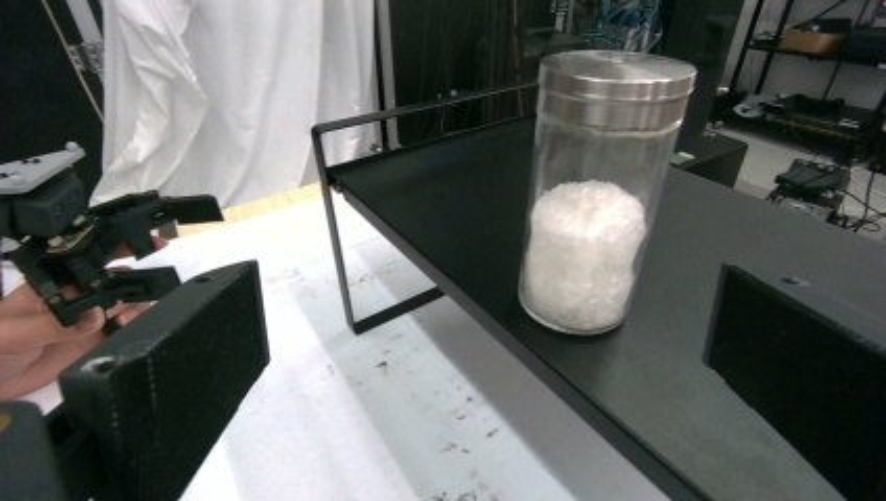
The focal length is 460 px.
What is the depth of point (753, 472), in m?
0.135
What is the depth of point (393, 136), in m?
2.067
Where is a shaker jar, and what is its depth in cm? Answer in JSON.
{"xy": [613, 94], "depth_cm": 13.2}
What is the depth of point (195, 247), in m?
0.512
